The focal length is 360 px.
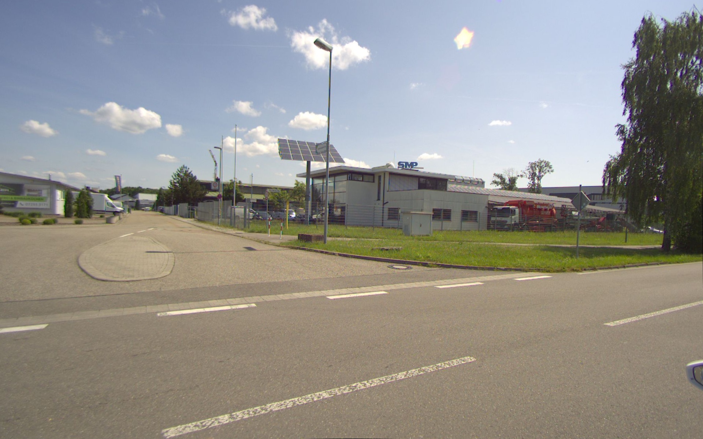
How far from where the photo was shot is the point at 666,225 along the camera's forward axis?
73.1 feet

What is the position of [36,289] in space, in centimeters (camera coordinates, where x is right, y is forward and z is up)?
(-598, 678, -122)

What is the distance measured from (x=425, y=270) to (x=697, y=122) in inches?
848

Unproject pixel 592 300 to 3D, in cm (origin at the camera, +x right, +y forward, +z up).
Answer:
(487, 735, -154)

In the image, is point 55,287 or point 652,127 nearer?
point 55,287

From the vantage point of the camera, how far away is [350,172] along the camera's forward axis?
157 ft

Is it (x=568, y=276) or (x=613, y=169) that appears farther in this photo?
(x=613, y=169)

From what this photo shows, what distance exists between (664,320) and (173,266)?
416 inches

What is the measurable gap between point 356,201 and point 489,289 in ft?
120

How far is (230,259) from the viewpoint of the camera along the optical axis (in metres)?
10.9

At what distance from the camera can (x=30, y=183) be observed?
4558 cm

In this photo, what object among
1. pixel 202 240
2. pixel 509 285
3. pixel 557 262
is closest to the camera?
pixel 509 285

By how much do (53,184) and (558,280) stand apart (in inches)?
2296

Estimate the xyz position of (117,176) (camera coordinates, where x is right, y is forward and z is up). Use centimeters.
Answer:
(-4293, 6544, 795)

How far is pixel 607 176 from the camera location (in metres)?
26.2

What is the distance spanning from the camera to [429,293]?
25.1ft

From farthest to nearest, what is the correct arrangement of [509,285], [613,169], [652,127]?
[613,169]
[652,127]
[509,285]

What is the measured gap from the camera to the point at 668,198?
2221cm

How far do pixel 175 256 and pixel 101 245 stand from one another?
3.34 meters

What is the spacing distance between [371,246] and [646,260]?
1169cm

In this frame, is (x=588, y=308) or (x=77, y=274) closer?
(x=588, y=308)

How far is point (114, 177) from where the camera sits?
212ft

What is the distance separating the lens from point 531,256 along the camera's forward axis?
13901 millimetres
